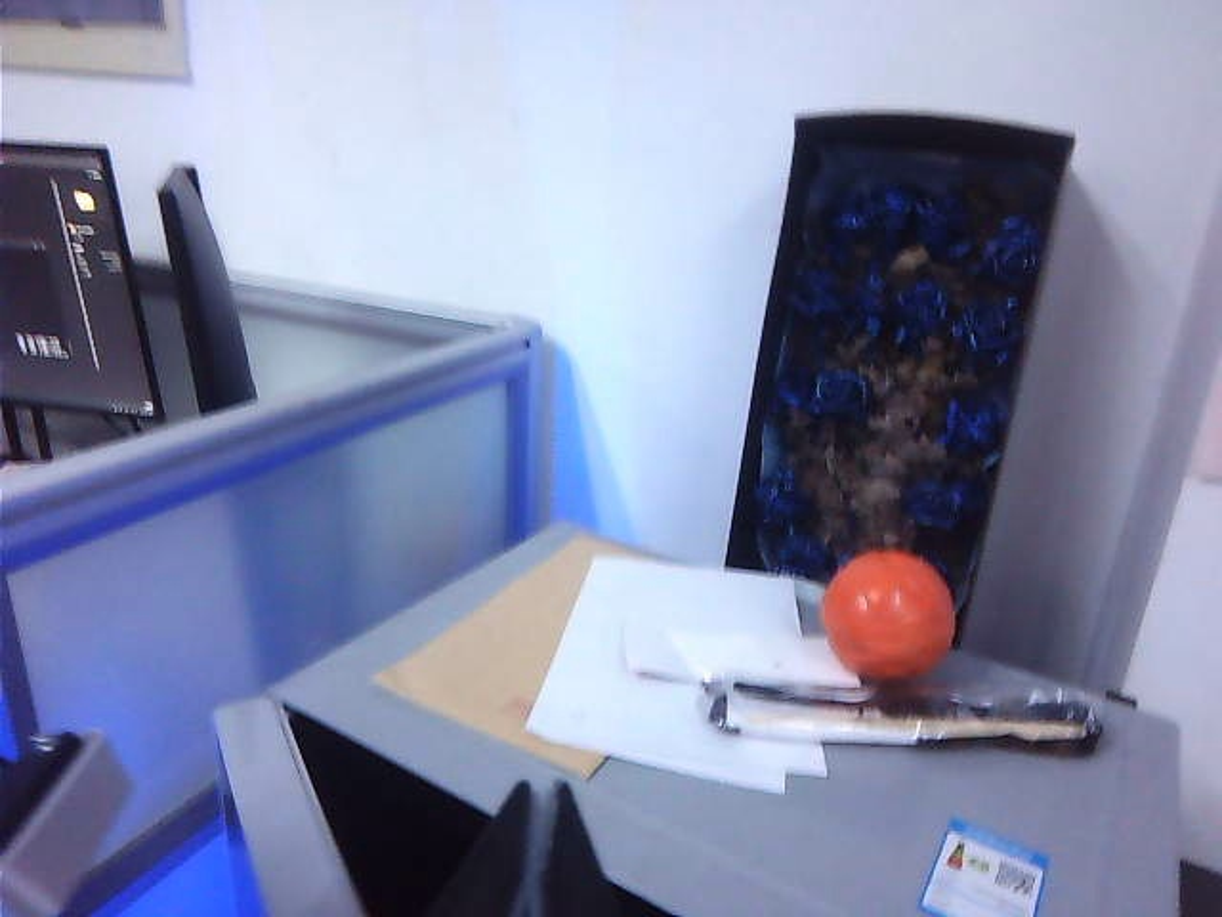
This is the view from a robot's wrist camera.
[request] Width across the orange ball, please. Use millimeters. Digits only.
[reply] 74
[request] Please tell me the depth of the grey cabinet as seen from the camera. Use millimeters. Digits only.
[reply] 438
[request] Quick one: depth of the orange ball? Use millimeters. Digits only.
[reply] 501
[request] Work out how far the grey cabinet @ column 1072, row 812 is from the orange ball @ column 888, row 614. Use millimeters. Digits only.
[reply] 130
